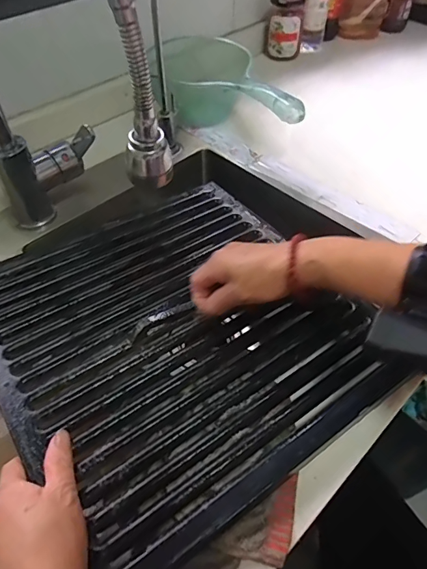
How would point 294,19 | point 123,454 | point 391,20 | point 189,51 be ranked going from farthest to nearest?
point 391,20
point 294,19
point 189,51
point 123,454

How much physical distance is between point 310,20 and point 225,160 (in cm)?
39.4

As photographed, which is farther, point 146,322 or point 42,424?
point 146,322

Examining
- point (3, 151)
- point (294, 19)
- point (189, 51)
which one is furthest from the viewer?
point (294, 19)

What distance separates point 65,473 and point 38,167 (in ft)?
1.137

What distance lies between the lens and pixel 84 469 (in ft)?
1.030

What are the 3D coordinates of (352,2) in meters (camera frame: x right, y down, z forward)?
(0.275, -0.558, 0.836)

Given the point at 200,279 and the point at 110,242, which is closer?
the point at 200,279

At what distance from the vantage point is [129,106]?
26.92 inches

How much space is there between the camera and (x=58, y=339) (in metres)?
0.395

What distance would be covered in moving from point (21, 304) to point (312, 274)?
0.947 ft

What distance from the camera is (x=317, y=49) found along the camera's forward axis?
0.846 meters

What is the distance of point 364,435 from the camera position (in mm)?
356

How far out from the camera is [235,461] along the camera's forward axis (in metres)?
0.324

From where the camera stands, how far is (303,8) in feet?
2.492

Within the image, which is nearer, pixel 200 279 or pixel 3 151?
pixel 200 279

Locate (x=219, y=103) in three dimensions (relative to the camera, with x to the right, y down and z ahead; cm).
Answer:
(0.9, -29.6, 68.9)

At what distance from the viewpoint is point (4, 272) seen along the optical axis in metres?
0.453

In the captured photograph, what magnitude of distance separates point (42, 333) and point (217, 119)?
0.469m

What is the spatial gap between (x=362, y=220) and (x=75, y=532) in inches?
17.45

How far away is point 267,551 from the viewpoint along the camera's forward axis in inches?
11.64

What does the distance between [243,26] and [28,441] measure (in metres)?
0.787

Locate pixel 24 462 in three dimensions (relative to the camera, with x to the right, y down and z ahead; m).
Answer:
(-0.144, 0.135, 0.319)
